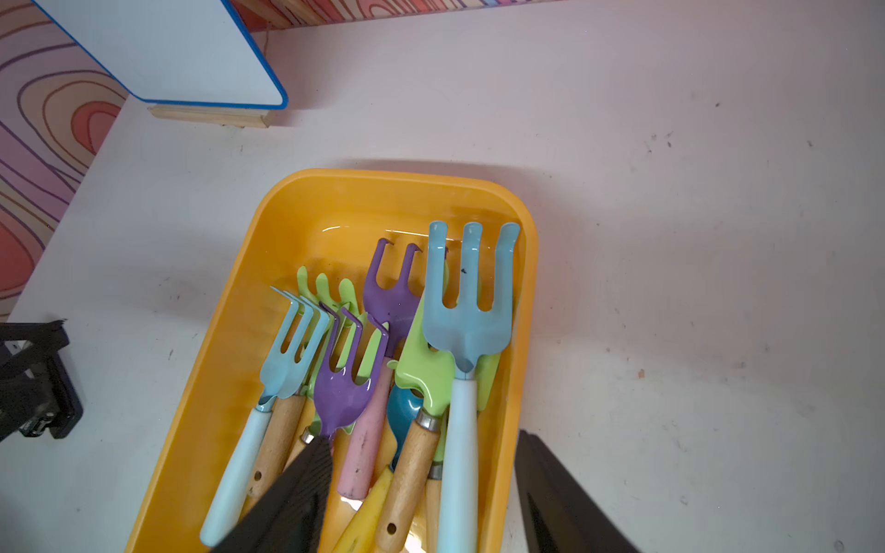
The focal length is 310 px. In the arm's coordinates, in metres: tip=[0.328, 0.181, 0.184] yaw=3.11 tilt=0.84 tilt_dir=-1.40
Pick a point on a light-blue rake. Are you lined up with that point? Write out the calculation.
Light-blue rake: at (466, 306)
Spot straight below the gripper: (470, 425)
Error right in the picture ≈ -0.001 m
Error up in the picture ≈ 0.075 m
Picture right, in the arm's axes = (cos(yaw), sin(yaw)) = (cos(3.11), sin(3.11)) = (-1.000, 0.032)
Picture up, in the arm's axes = (-sin(yaw), cos(yaw)) = (-0.032, -1.000)
Move = error right * picture right + error up * picture up = -0.001 * (-1.000, 0.032) + 0.075 * (-0.032, -1.000) = (-0.001, -0.075) m
New position = tip + move = (0.328, 0.181) + (-0.001, -0.075) = (0.327, 0.106) m
Distance to move = sqrt((-0.001)^2 + (-0.075)^2) = 0.075 m
Lined up (within 0.02 m)? 0.075 >= 0.02, so no
